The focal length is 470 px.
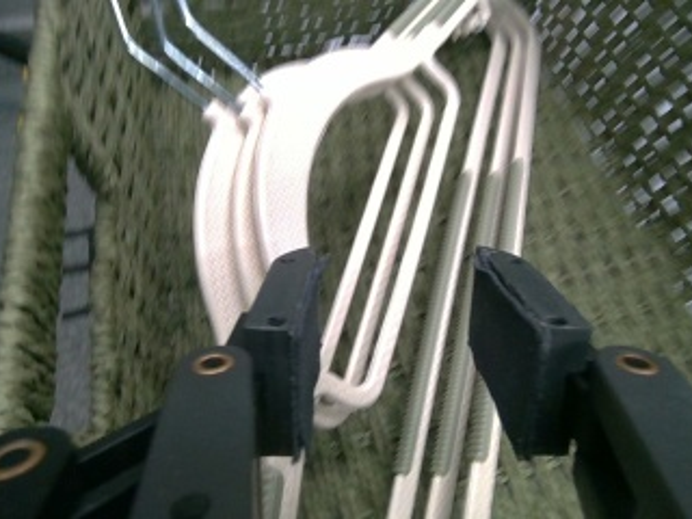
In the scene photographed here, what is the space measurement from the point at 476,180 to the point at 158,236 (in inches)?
6.64

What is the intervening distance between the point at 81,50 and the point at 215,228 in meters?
0.077

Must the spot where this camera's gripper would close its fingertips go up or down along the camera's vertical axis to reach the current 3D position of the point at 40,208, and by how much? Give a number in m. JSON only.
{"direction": "up", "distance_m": 0.019}

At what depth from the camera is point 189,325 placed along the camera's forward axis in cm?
21.3

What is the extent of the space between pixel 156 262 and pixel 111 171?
0.060m

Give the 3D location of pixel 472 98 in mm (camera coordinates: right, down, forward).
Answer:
(78, -99, 288)

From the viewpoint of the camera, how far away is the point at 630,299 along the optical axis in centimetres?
22.9

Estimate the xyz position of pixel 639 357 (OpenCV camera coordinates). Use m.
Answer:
(0.044, 0.015, 0.069)

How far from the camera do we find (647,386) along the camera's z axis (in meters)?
0.063

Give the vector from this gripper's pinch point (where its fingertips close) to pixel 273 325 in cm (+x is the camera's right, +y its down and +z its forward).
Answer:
(-2.2, 0.3, -3.5)

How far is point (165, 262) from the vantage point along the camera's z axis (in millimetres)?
226

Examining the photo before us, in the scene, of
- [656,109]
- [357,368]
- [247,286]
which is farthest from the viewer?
[656,109]

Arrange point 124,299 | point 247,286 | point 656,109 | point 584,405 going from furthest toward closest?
point 656,109 > point 124,299 > point 247,286 > point 584,405

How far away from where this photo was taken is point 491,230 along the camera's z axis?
0.800 feet

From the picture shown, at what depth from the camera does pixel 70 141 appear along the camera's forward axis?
0.441ft

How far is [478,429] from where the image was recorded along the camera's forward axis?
19.8 cm

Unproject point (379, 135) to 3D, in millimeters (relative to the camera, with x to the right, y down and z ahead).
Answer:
(19, -71, 270)

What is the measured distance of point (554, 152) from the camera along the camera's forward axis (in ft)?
0.890

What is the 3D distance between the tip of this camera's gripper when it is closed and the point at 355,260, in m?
0.115

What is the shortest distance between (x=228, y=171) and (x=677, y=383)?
128 mm

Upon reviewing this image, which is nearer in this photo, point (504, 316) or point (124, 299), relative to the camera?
point (504, 316)

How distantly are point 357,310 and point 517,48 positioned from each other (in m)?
0.210

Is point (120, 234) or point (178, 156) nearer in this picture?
point (120, 234)

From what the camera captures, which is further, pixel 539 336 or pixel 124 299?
pixel 124 299

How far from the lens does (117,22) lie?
0.689 feet

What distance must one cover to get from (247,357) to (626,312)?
215 millimetres

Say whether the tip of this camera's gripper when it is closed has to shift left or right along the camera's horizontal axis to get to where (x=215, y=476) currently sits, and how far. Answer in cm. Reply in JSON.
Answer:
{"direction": "left", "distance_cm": 2.4}
